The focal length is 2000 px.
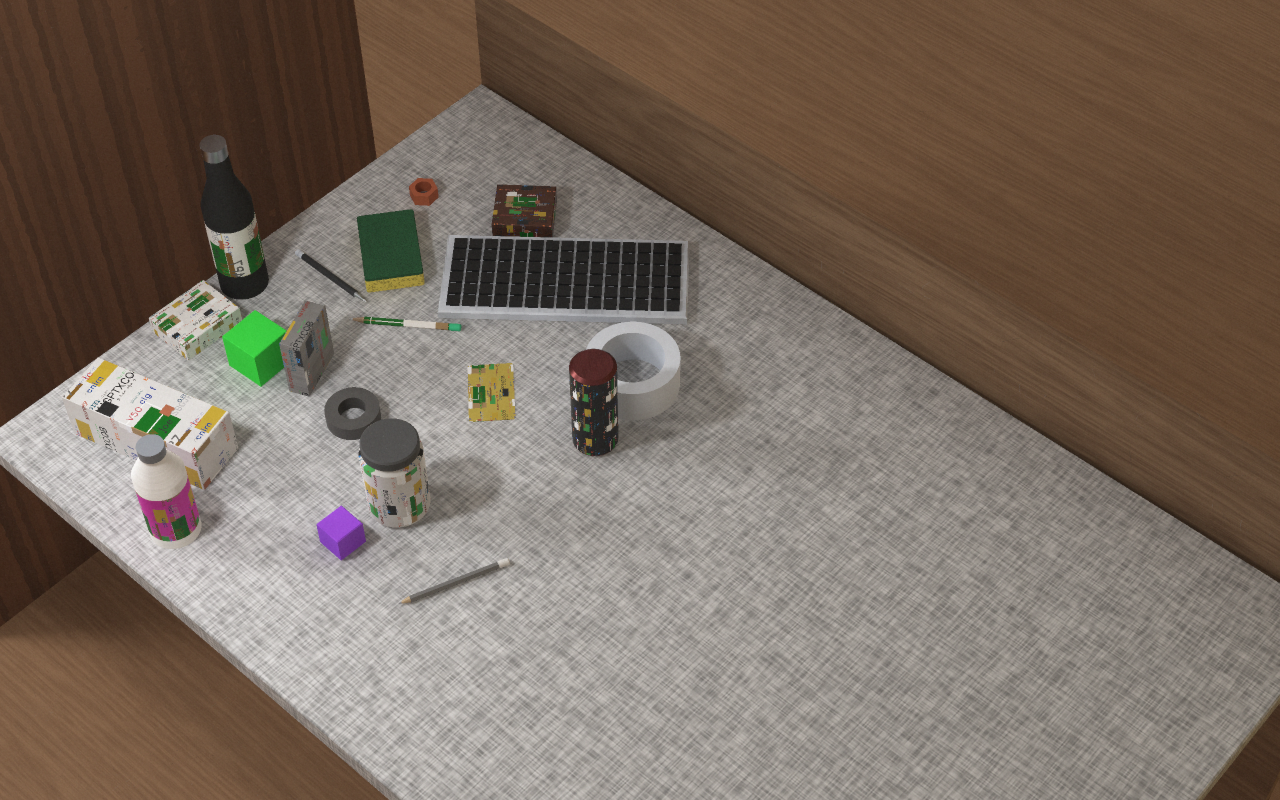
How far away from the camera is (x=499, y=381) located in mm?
2362

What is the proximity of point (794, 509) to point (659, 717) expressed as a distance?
307mm

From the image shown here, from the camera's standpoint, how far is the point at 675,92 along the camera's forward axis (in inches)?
145.28

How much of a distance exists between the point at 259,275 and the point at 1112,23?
2.016 metres

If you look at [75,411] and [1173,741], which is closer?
[1173,741]

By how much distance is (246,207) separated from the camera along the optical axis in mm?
2350

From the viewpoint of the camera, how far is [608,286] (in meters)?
2.440

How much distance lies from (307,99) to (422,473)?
34.46 inches

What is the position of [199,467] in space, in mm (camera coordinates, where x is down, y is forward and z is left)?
(75, 2232, 491)

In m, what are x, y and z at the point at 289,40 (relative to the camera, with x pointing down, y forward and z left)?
(-0.495, 2.759, 0.483)

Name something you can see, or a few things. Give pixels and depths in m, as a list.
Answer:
- sponge (390, 250): 2.463 m
- box (147, 409): 2.251 m

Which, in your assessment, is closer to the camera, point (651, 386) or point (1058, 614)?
point (1058, 614)

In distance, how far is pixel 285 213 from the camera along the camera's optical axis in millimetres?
2954

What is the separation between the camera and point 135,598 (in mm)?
2983

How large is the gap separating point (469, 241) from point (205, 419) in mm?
430

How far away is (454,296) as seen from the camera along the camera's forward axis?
2.427 m

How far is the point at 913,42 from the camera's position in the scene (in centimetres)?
377.7

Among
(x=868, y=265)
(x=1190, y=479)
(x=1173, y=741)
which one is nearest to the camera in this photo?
(x=1173, y=741)
